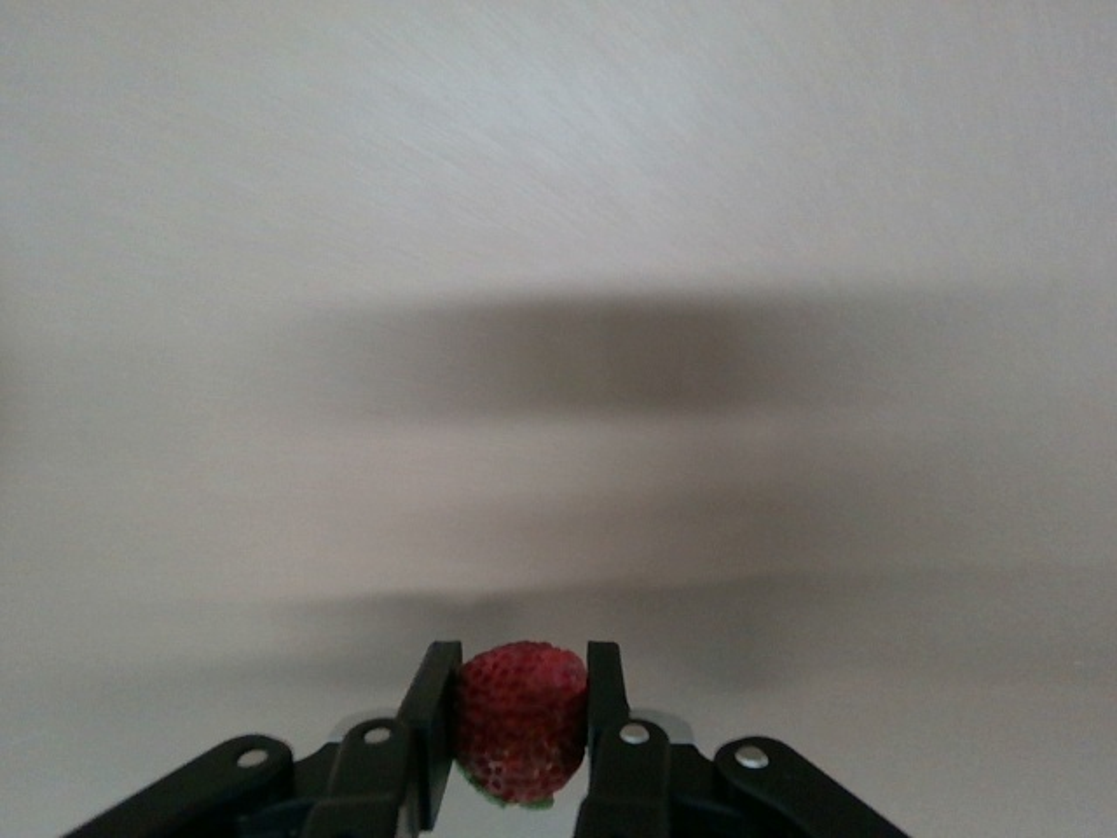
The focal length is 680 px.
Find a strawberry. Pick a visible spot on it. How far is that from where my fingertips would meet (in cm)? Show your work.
Where the fingertips would meet: pixel (521, 682), depth ≈ 16.4 cm
Strawberry: pixel (520, 690), depth ≈ 13.8 cm
Forward = object depth - fingertip depth = 13.8 - 16.4 = -2.6 cm
Right of the fingertips ≈ 0.2 cm
Down from the fingertips ≈ -0.8 cm
Distance = √(forward² + right² + down²) = √((-2.6)² + 0.2² + (-0.8)²) = 2.7 cm
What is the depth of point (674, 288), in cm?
15.6
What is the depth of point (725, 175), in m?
0.148
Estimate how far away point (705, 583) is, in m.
0.175
